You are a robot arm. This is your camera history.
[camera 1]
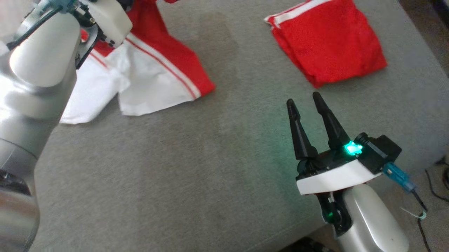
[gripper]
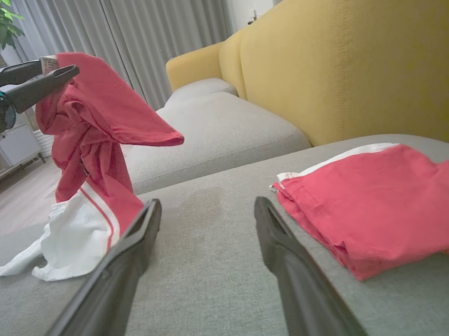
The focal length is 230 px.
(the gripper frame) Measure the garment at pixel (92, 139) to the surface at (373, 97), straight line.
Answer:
~550 millimetres
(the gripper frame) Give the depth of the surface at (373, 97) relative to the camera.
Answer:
~523 millimetres
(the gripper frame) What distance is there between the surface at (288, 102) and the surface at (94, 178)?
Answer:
~670 millimetres
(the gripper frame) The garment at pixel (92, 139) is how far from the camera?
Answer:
~285 millimetres
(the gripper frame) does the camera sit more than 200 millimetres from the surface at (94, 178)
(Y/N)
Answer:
Y
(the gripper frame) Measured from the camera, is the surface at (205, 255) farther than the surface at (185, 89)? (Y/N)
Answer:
N
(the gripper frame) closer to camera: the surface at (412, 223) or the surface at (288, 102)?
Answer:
The surface at (412, 223)
